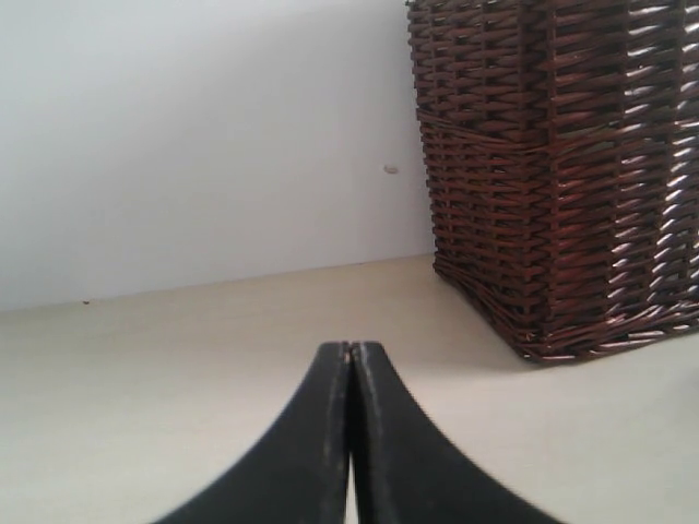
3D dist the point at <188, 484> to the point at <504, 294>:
30.9 centimeters
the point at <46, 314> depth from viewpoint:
69.0 centimeters
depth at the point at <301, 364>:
52.1 centimeters
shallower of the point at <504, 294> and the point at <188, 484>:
the point at <188, 484>
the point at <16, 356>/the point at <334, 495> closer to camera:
the point at <334, 495>
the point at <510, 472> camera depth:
37.1 centimeters
